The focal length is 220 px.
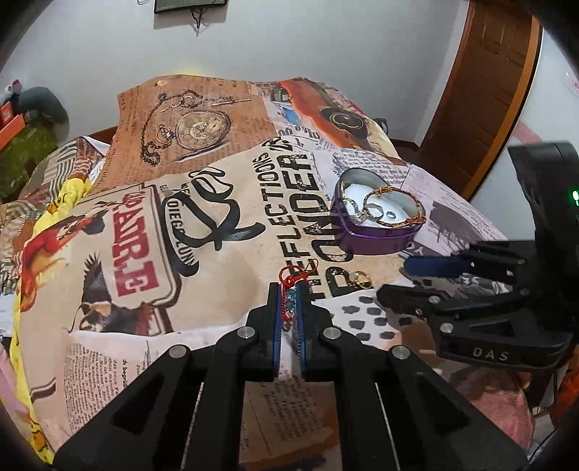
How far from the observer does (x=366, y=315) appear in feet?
0.48

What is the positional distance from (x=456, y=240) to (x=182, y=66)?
55.71 inches

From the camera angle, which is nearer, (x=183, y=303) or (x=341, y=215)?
(x=183, y=303)

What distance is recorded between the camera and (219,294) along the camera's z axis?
15.1 centimetres

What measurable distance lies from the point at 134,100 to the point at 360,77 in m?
1.48

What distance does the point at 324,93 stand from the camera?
62.9 centimetres

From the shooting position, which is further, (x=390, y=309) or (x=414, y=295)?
(x=390, y=309)

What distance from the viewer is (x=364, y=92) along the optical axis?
4.489 ft

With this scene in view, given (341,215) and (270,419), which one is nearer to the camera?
(270,419)

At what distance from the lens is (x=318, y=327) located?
0.274 feet

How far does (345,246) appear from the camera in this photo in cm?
19.2

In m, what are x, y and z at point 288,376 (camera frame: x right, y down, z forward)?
(-0.001, 0.080, 0.105)

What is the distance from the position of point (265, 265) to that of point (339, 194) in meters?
0.10

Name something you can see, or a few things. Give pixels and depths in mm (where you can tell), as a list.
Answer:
- purple heart-shaped tin (377, 214): 204 mm
- bedspread (202, 254): 173 mm
- wooden door (481, 83)

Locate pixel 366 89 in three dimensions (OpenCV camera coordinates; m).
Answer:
(0.571, -1.076, 1.348)

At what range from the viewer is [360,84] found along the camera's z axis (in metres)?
1.30

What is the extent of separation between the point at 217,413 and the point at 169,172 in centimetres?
40.9

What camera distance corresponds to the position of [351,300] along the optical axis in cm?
15.4
